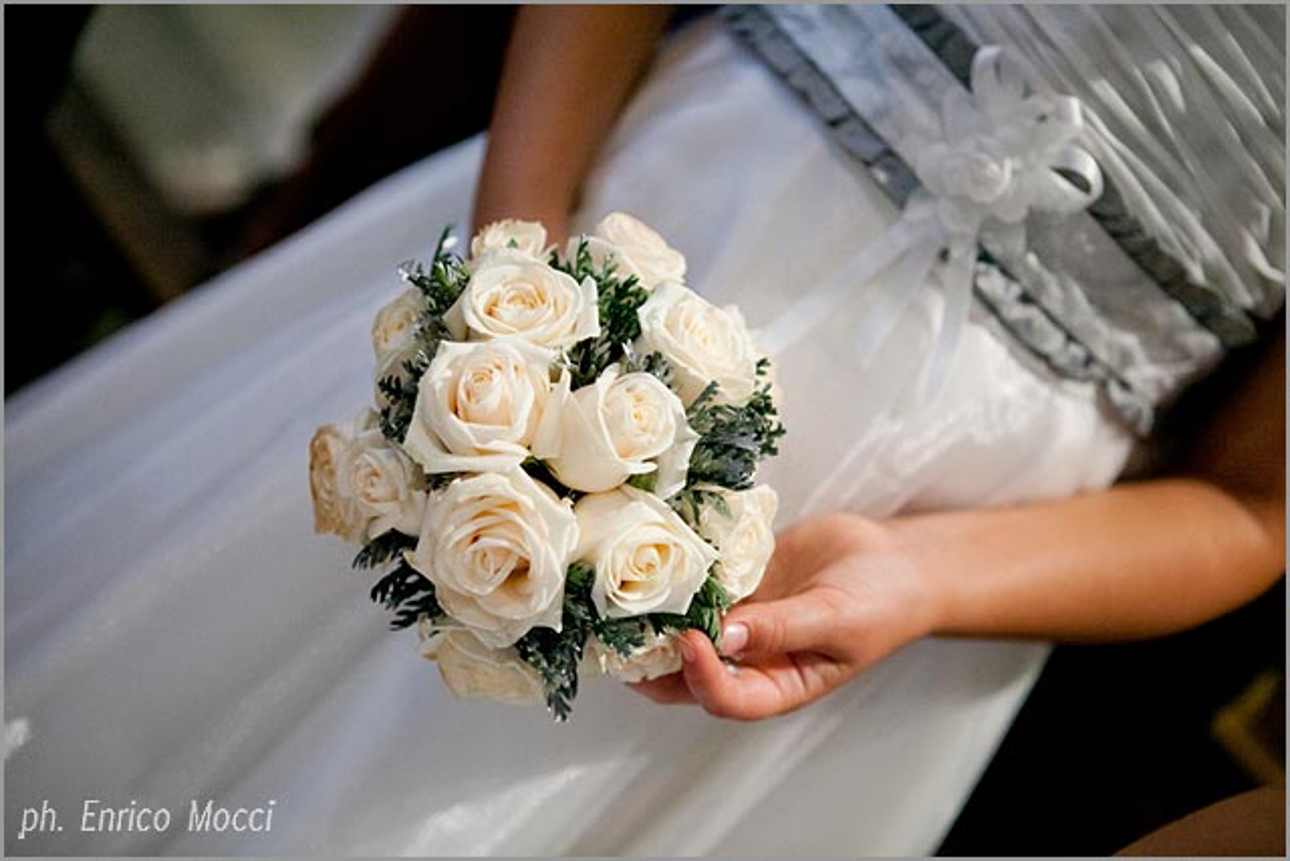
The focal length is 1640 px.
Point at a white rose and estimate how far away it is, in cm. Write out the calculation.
Pixel: (498, 553)
Opposite edges: (474, 476), (521, 636)
Size in the image = √((521 − 474)² + (636 − 476)²) = 167 px
Physical size ≈ 6.4 cm
Depth = focal length × physical size / size in the image = 1640 × 6.4 / 167 = 62.9 cm
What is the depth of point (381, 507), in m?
0.661
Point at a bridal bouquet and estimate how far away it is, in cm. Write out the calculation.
Pixel: (557, 460)
Opposite edges: (508, 698), (605, 218)
Size in the image = √((605 − 508)² + (698 − 218)²) = 490 px
Physical size ≈ 19.8 cm
Depth = focal length × physical size / size in the image = 1640 × 19.8 / 490 = 66.3 cm
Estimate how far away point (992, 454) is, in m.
0.896
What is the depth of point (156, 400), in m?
0.954
